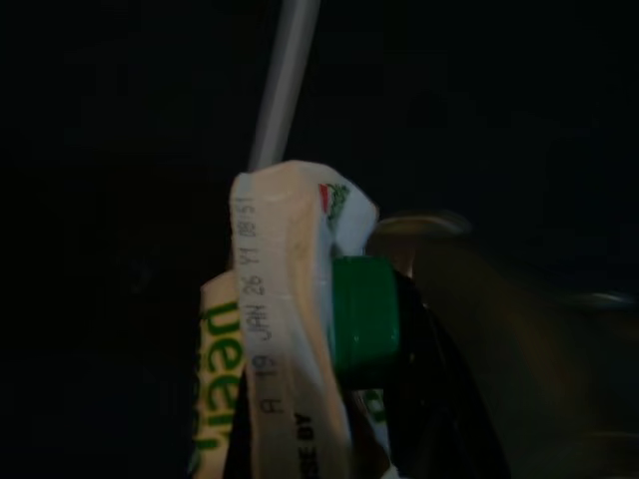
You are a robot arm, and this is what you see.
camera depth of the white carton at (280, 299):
7.5cm.
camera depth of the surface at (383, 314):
7.8cm.
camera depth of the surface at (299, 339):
7.2cm.
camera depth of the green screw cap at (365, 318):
7.7cm.
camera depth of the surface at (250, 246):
7.9cm.
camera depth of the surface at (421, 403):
7.2cm.
